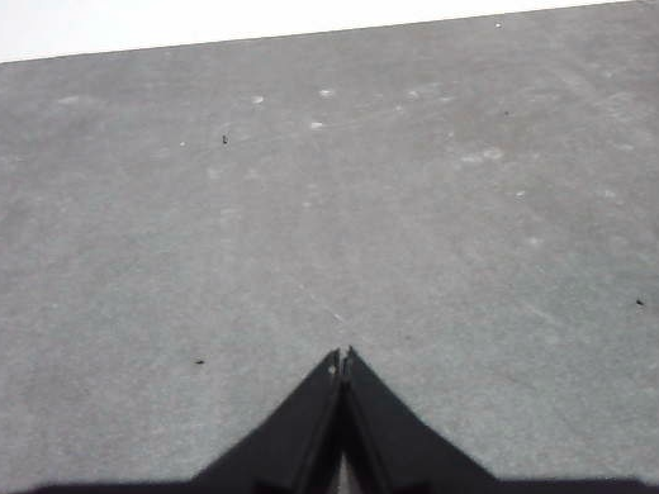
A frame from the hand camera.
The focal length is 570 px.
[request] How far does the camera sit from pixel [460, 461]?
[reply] Approximately 3.3 in.
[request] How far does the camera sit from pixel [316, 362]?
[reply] Approximately 10.5 in.
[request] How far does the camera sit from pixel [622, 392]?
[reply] Approximately 9.5 in.
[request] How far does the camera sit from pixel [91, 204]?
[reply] Approximately 15.6 in.
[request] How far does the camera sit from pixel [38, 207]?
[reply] Approximately 15.7 in.
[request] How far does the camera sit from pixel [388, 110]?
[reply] Approximately 19.3 in.
